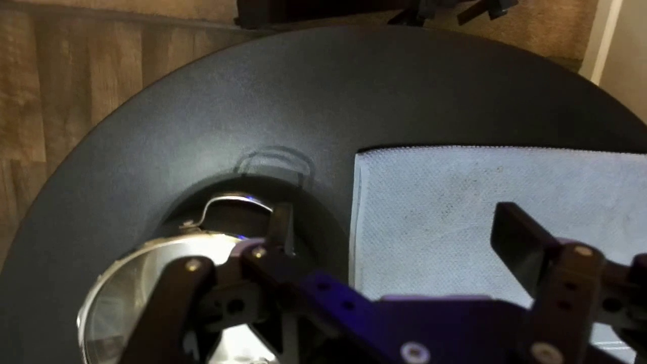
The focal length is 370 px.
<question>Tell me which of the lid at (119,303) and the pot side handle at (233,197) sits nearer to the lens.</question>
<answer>The pot side handle</answer>
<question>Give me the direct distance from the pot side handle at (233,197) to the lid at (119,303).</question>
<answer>About 19 centimetres</answer>
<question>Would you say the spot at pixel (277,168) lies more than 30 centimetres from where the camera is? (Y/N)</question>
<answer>Y</answer>
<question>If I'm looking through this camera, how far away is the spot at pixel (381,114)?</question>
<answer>About 44 centimetres</answer>
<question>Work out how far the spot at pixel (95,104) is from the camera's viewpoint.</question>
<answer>About 115 centimetres</answer>
